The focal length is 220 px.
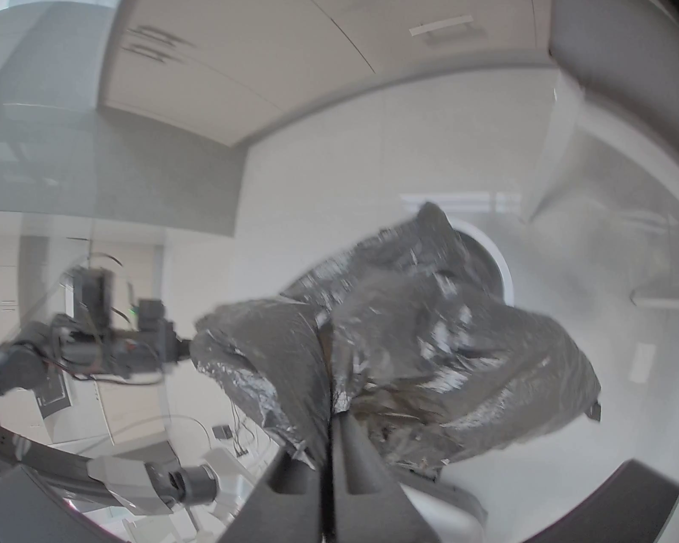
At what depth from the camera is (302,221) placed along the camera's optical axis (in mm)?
790

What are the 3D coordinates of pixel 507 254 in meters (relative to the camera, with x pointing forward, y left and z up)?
(0.436, -0.380, 0.046)

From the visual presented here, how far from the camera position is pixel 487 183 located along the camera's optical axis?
0.465m

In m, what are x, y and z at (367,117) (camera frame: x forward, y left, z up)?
(0.666, -0.100, 0.517)

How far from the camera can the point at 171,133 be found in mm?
725

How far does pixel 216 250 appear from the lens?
1.154 metres

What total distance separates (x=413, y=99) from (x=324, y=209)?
0.458 meters

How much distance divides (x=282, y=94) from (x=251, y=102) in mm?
129

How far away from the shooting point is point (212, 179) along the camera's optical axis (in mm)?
921

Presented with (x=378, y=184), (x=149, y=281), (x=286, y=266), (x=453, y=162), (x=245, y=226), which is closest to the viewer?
(x=453, y=162)

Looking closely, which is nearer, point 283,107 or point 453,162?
point 453,162

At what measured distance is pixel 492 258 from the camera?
255 mm

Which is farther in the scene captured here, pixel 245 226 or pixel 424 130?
pixel 245 226

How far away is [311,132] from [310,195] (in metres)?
0.278

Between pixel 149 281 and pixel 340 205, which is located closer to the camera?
pixel 340 205

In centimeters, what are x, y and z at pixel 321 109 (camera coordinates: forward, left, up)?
(78.8, 6.3, 65.4)

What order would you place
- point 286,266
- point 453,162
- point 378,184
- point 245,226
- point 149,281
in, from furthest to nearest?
point 149,281, point 245,226, point 286,266, point 378,184, point 453,162

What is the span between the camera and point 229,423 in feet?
3.411

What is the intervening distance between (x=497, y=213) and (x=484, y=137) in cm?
20.8

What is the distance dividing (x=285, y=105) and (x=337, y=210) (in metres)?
0.466

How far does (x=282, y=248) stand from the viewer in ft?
2.747

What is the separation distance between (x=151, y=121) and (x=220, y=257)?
0.754m

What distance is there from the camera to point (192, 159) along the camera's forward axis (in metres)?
0.827
